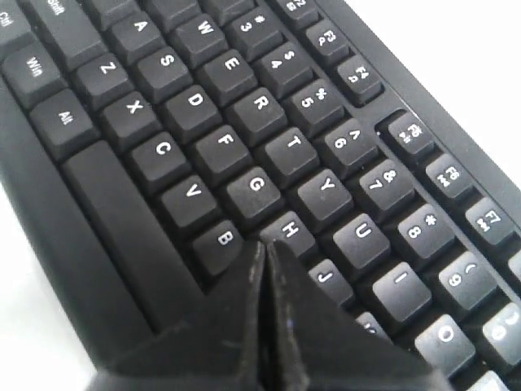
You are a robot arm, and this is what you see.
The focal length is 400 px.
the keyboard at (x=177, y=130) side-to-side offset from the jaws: left: 3.0 cm
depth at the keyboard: 13.9 cm
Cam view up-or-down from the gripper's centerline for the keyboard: up
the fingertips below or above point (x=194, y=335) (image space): above
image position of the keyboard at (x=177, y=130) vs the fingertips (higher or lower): higher
